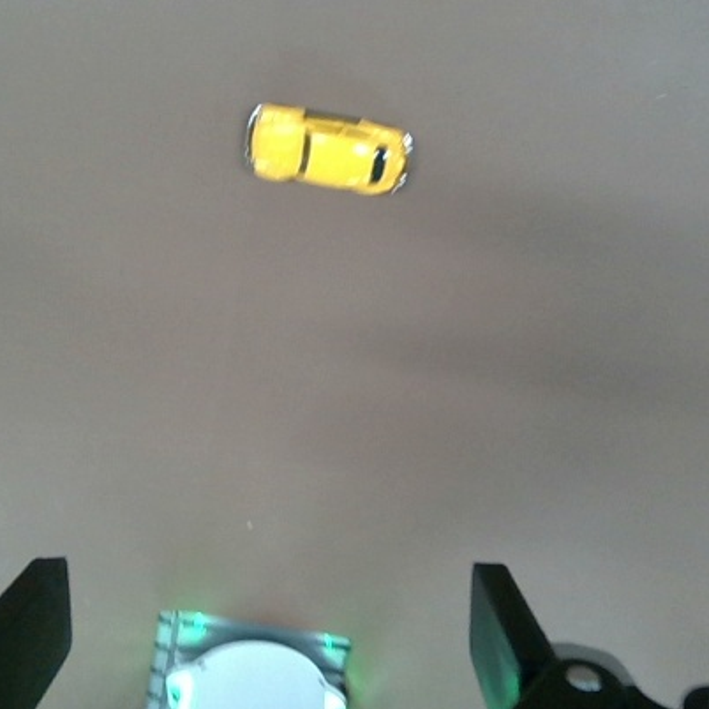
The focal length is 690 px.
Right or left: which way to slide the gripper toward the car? right
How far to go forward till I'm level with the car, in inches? about 11.8 in
